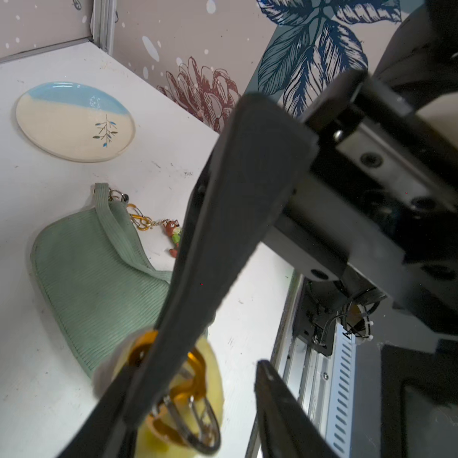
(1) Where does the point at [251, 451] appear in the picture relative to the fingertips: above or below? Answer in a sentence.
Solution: The point at [251, 451] appears below the fingertips in the picture.
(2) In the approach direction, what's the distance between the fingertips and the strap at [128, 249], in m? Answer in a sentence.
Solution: The gripper's remaining advance to be level with the strap at [128, 249] is 0.254m.
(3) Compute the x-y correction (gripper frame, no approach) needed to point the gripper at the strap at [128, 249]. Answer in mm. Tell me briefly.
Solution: It's 106mm to the left and 110mm down.
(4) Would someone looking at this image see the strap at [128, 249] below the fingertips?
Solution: No.
